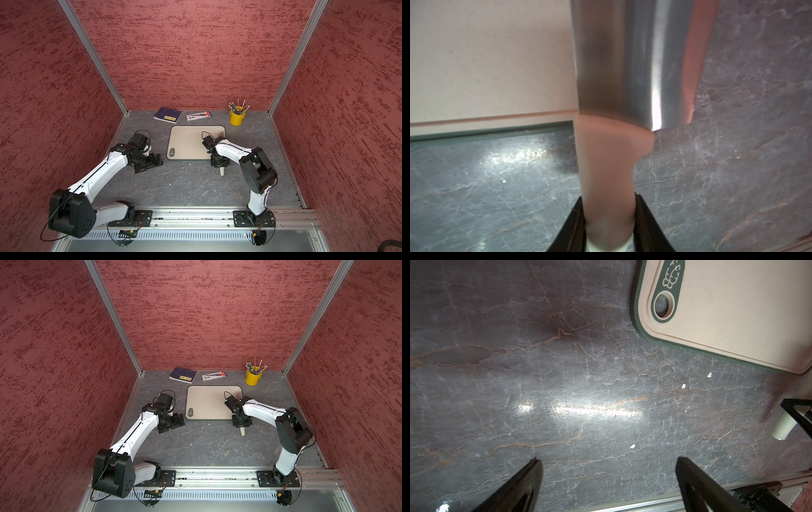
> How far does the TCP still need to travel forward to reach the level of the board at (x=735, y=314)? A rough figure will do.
15cm
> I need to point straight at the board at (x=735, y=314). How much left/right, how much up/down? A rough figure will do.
17cm right and 8cm up
